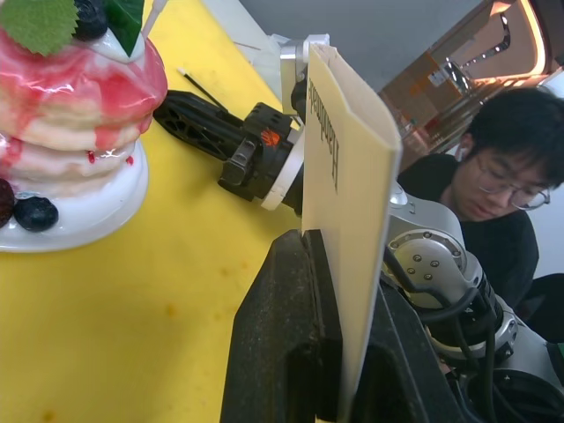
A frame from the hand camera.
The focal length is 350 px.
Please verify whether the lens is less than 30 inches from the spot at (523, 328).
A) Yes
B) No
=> A
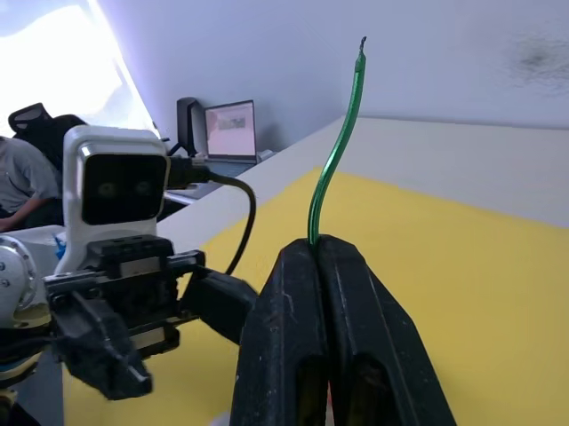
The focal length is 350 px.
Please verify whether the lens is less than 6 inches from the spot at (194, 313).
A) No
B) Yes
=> A
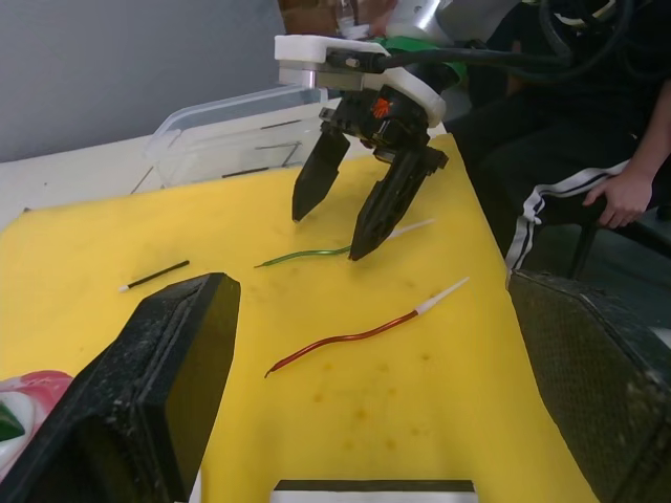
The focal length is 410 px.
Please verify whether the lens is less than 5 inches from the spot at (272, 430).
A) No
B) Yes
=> A
